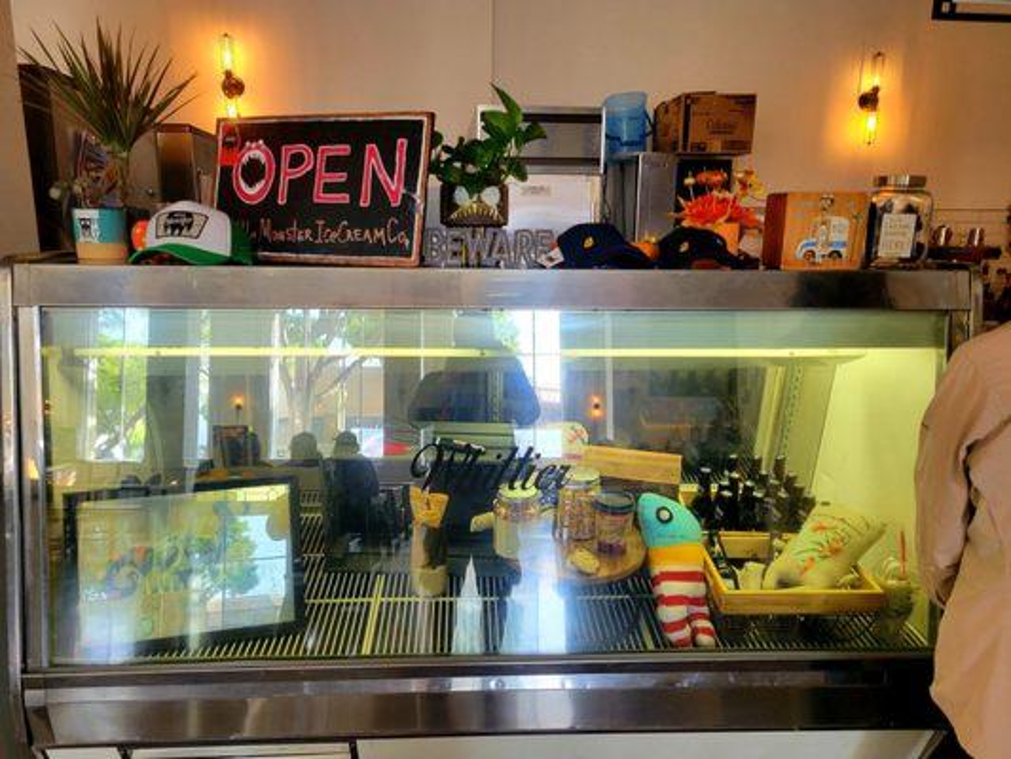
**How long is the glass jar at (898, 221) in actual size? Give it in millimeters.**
177 millimeters.

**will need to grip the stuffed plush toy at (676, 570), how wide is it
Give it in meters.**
0.113 meters.

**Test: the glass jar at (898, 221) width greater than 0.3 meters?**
Nope.

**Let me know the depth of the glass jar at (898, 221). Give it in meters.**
1.701 meters.

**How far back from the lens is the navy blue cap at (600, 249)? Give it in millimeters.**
1671 millimeters.

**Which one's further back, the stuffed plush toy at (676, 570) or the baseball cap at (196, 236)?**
The stuffed plush toy.

